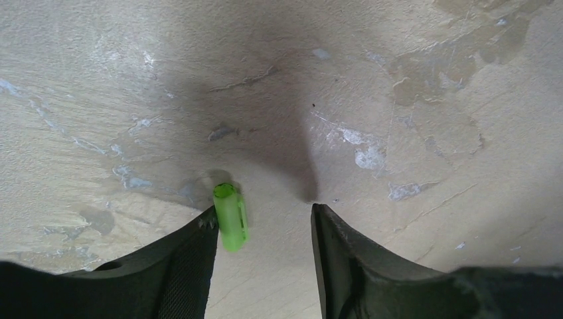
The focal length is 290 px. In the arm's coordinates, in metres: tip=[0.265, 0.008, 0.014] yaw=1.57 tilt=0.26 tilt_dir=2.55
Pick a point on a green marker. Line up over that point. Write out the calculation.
Green marker: at (229, 209)
Going straight down, the gripper lands at: (269, 203)
Gap right in the image: about -0.021 m
Gap up in the image: about 0.006 m (measured in the arm's xy plane; from this camera angle, the point appears below the landing spot)
Image right, in the arm's axes = (cos(yaw), sin(yaw)) = (cos(1.57), sin(1.57)) = (0.001, 1.000)
Image up, in the arm's axes = (-sin(yaw), cos(yaw)) = (-1.000, 0.001)
Move = gap right * image right + gap up * image up = -0.021 * (0.001, 1.000) + 0.006 * (-1.000, 0.001) = (-0.006, -0.021) m
Goal = tip + move = (0.265, 0.008) + (-0.006, -0.021) = (0.259, -0.013) m
Distance to move = sqrt((-0.006)^2 + (-0.021)^2) = 0.022 m
Lined up already (within 0.02 m)? 0.022 >= 0.02, so no
